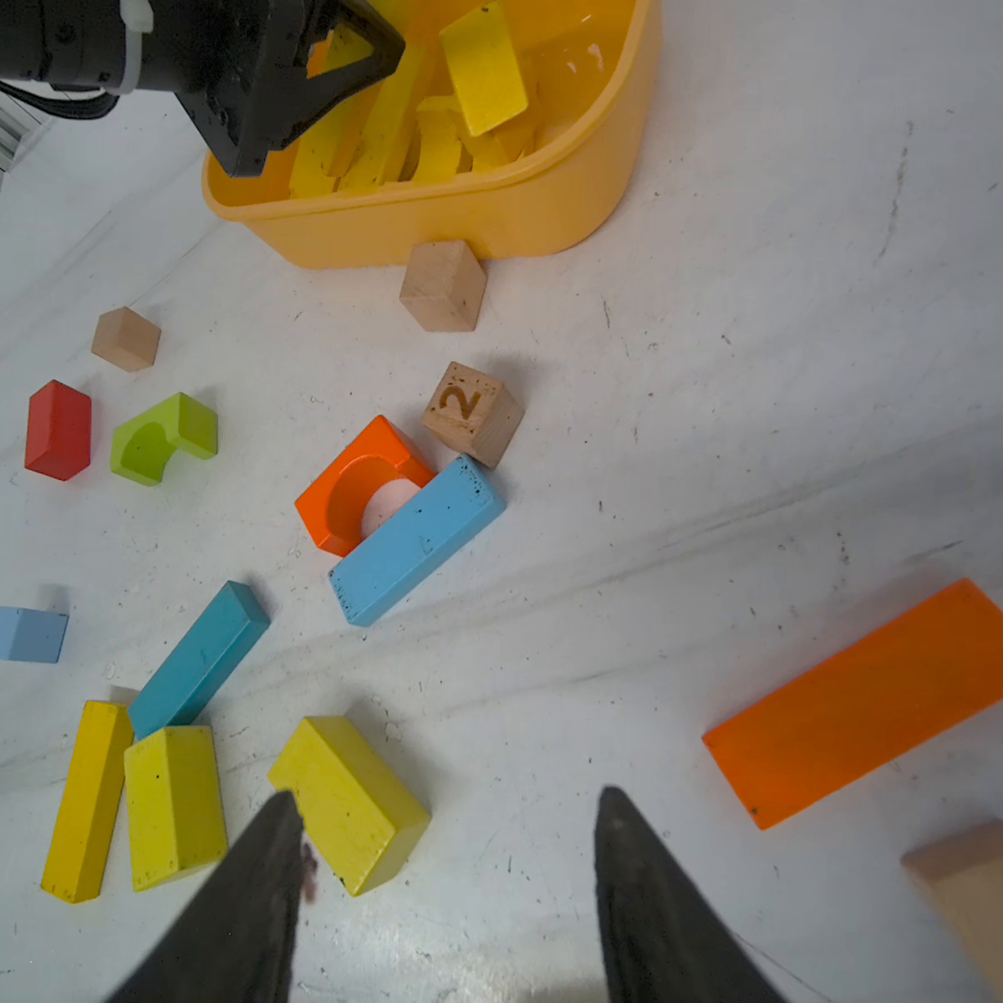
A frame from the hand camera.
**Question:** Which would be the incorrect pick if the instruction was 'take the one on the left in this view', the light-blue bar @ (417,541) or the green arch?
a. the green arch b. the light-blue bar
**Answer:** b.

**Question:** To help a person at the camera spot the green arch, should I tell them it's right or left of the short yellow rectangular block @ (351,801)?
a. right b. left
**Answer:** b.

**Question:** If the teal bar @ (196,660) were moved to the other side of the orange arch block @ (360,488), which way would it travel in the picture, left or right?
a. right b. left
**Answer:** a.

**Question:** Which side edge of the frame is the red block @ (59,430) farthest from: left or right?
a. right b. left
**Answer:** a.

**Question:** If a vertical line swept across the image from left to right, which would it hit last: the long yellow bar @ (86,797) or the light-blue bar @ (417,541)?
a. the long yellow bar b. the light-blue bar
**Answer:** b.

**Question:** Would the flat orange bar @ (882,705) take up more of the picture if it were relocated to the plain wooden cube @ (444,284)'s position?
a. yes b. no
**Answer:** b.

